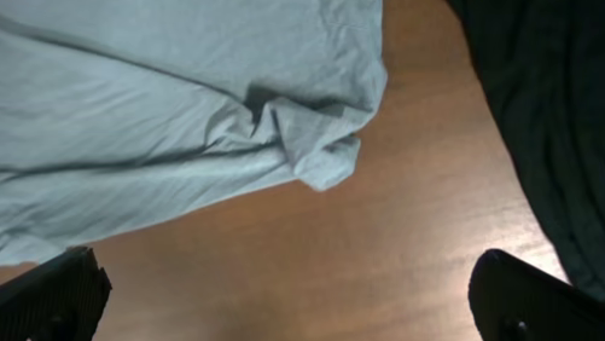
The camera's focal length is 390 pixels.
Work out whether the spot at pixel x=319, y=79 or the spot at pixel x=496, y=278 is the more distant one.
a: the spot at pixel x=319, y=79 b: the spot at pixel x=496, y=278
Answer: a
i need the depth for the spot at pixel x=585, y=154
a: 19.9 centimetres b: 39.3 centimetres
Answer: b
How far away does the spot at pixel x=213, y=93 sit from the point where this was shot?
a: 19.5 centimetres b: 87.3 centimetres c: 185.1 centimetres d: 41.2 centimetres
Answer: d
